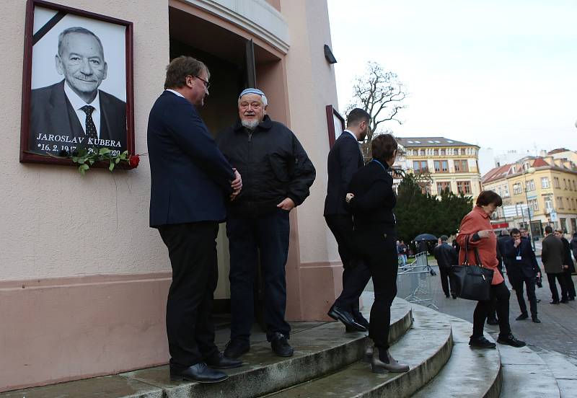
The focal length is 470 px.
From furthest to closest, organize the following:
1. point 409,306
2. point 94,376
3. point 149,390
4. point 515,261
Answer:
1. point 515,261
2. point 409,306
3. point 94,376
4. point 149,390

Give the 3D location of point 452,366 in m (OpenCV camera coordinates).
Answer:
(1.56, 1.59, 4.46)

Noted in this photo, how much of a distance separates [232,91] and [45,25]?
10.4 ft

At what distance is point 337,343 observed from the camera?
3850mm

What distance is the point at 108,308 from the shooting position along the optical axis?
11.1 ft

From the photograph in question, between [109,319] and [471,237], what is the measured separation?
388 centimetres

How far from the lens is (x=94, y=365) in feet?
10.7

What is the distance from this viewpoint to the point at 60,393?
285 centimetres

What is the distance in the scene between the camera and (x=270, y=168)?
365 cm

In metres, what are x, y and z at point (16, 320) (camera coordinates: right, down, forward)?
(-1.75, 0.78, 3.03)

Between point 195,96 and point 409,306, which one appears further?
point 409,306

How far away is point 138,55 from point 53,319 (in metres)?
2.20

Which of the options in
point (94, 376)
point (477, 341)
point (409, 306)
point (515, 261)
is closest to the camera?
point (94, 376)

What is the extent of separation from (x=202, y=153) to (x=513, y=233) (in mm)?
9247

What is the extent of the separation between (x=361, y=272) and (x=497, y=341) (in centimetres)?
292

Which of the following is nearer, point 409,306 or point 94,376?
point 94,376

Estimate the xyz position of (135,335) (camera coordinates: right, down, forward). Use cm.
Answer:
(-113, 101, 348)

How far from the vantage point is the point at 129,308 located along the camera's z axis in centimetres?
347

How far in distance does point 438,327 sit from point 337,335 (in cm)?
192

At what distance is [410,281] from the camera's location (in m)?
10.8

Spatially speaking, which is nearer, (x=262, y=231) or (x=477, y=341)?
(x=262, y=231)

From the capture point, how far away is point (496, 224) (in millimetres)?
62156

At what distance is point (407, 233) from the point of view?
4353 centimetres
